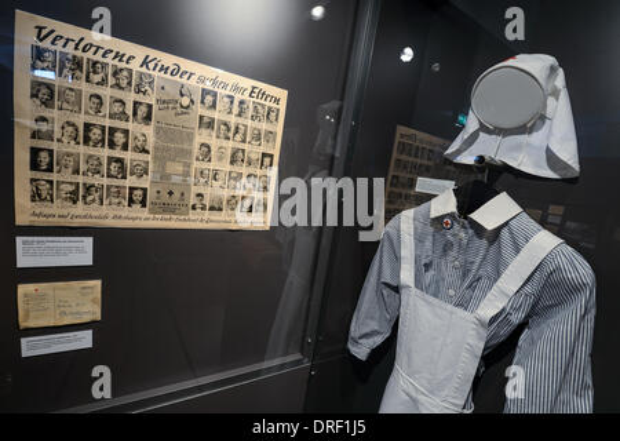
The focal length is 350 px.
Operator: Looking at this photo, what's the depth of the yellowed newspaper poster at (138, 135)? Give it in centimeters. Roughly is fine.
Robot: 79 cm
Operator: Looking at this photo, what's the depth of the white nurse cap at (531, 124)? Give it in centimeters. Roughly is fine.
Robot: 77 cm
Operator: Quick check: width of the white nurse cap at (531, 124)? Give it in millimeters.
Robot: 266 mm
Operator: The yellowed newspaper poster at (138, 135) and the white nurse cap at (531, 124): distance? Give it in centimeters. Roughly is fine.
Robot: 87 cm
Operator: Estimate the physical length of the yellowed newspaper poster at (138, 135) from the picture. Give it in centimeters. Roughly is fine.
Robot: 60 cm
